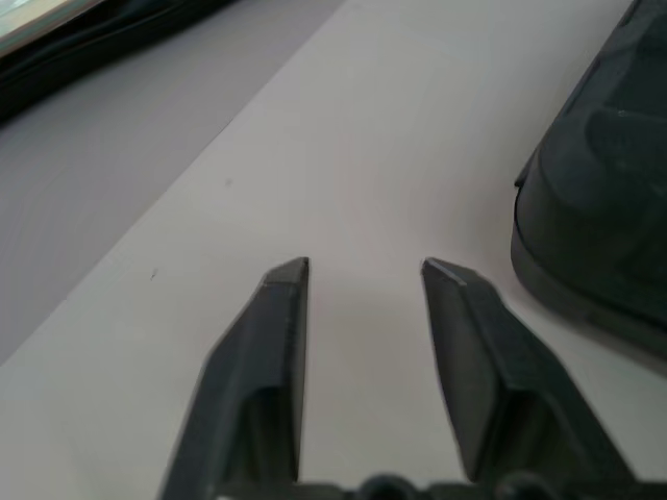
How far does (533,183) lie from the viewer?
0.12 meters

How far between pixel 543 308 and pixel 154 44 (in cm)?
31.6

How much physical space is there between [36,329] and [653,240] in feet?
0.77

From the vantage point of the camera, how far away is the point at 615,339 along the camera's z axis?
12.9 cm

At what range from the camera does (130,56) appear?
0.30m

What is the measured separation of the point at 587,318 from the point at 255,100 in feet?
0.66

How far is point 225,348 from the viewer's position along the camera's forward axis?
6.8 cm

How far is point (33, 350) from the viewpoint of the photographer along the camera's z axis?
0.587 ft

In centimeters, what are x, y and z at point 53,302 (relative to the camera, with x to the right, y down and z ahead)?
(-13.2, 2.4, 19.2)

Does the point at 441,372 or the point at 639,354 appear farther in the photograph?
the point at 639,354

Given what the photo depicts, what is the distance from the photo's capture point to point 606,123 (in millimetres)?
112

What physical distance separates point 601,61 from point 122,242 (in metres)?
0.22

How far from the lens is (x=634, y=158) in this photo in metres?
0.10

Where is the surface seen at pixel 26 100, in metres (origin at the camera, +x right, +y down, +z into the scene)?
(-0.207, -0.102, 0.274)

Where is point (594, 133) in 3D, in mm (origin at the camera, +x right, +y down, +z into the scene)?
(72, -32, 111)

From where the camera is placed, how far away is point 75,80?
28.9 cm

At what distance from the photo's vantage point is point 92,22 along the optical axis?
10.65 inches

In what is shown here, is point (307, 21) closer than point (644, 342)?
No

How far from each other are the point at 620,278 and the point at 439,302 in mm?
56

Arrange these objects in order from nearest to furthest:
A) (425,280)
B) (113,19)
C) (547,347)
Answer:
(547,347), (425,280), (113,19)

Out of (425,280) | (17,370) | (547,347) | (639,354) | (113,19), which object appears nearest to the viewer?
(547,347)

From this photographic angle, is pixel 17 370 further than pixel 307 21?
No

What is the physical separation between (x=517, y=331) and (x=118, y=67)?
335 mm
